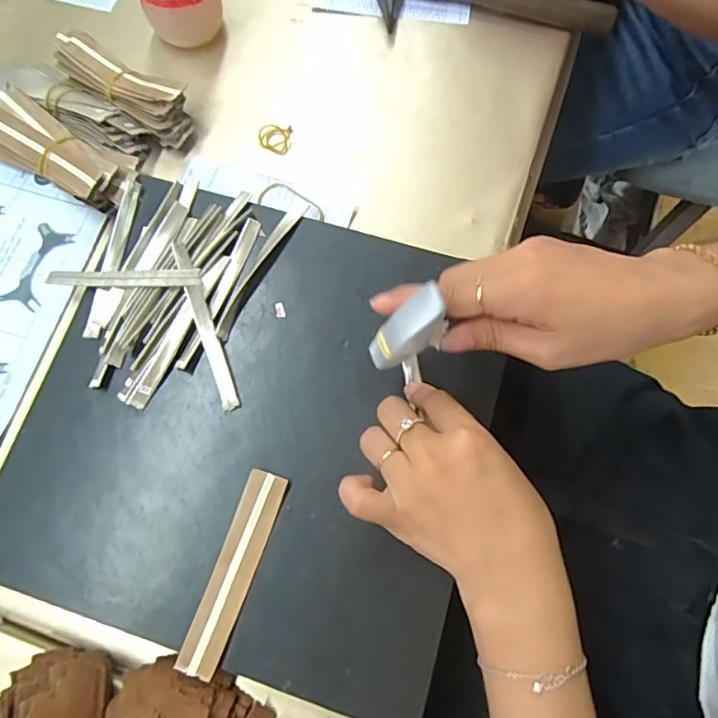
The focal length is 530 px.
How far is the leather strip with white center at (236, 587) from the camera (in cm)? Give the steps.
Opposite edges: (272, 474), (192, 676)
Real size ≈ 13.4 cm
Size in the image = √((272 - 192)² + (676 - 474)²) = 217 px
Distance = focal length × real size / size in the image = 530 × 13.4 / 217 = 32.7 cm
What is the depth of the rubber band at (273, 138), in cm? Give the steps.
Opposite edges: (258, 139), (291, 139)
Real size ≈ 2.8 cm
Size in the image = 291 - 258 = 33 px
Distance = focal length × real size / size in the image = 530 × 2.8 / 33 = 45.0 cm
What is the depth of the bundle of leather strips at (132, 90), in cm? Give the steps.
Opposite edges: (58, 33), (194, 133)
Real size ≈ 14.1 cm
Size in the image = √((194 - 58)² + (133 - 33)²) = 169 px
Distance = focal length × real size / size in the image = 530 × 14.1 / 169 = 44.2 cm
